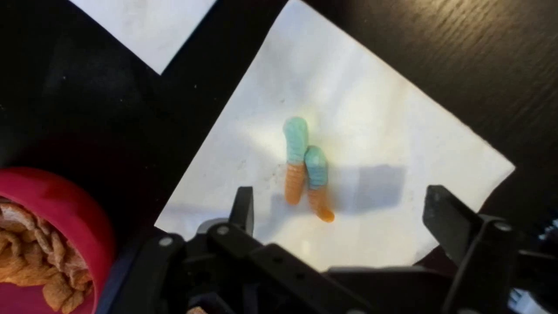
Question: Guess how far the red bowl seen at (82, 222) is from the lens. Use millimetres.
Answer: Approximately 184 mm.

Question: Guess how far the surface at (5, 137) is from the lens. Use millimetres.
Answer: Approximately 198 mm.

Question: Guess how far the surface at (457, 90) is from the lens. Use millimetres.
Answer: Approximately 177 mm.

